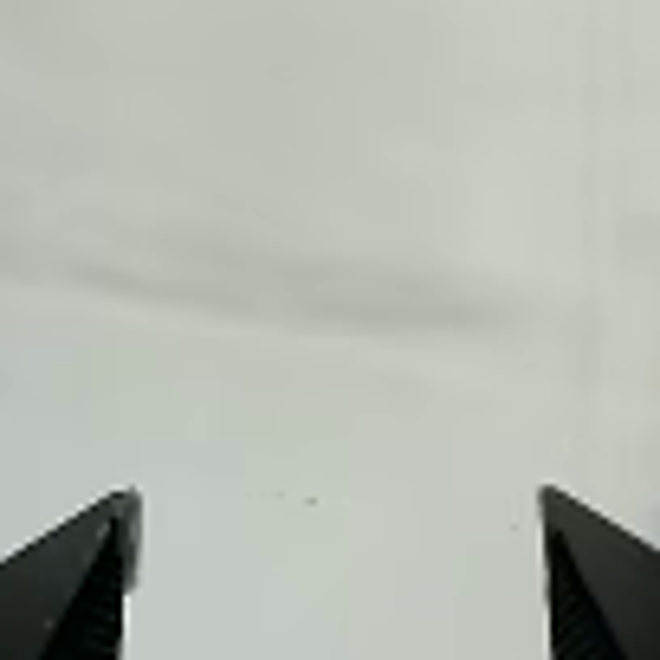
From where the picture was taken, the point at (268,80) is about 329 mm away.
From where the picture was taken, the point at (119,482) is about 370 mm away.
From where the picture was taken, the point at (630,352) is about 318 mm away.
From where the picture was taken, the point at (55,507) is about 378 mm away.
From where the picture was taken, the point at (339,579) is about 355 mm away.
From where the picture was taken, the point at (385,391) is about 338 mm away.
